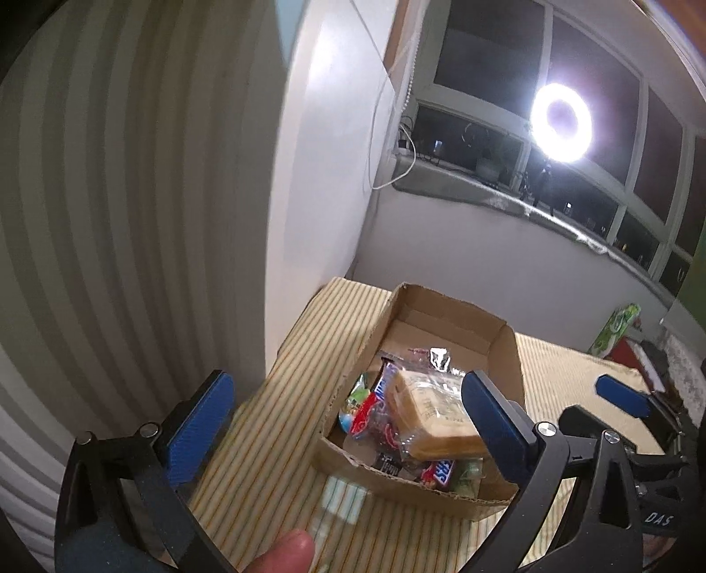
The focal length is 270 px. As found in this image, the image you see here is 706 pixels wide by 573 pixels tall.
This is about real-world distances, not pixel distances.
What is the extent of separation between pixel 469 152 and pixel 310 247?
54.03 inches

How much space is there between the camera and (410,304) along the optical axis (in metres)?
0.370

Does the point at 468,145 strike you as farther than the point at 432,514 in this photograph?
Yes

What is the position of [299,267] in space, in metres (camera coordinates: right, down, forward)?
(-0.054, -0.028, 0.301)

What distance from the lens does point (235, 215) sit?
171 millimetres

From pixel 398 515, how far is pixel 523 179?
1657 mm

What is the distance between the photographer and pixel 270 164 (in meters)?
0.147

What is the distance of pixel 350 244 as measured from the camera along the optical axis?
0.644 m

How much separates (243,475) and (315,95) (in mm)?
310

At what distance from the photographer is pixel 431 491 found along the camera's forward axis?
13.7cm

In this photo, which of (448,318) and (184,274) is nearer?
(184,274)

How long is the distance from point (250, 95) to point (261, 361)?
8.65 inches

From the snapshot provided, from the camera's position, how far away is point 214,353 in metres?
0.258

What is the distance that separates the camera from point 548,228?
0.670 metres

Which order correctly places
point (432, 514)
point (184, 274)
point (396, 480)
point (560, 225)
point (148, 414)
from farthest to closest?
point (560, 225)
point (148, 414)
point (184, 274)
point (432, 514)
point (396, 480)

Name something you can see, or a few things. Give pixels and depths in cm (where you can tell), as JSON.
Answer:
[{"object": "striped wall", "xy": [110, 221]}, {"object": "ring light", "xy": [561, 124]}, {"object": "green packet", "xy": [616, 329]}, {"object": "striped tablecloth", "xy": [283, 423], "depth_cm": 22.3}, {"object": "open cardboard box", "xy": [508, 348], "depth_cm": 29.7}]

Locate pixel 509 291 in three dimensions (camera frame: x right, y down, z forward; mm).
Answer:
(552, -5, 810)

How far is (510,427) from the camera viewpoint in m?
0.068
